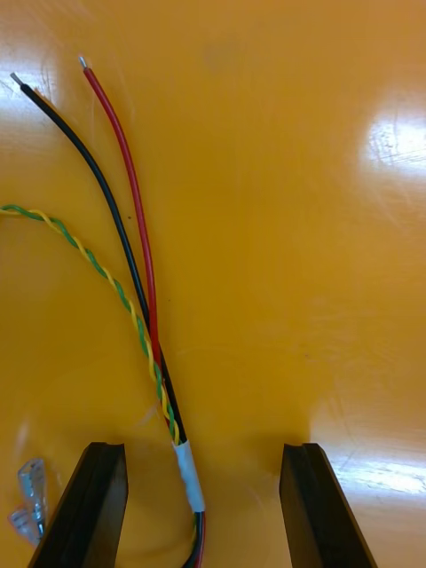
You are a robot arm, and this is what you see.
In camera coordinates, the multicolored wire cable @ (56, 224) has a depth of 9 cm.
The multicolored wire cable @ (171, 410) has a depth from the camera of 10 cm.
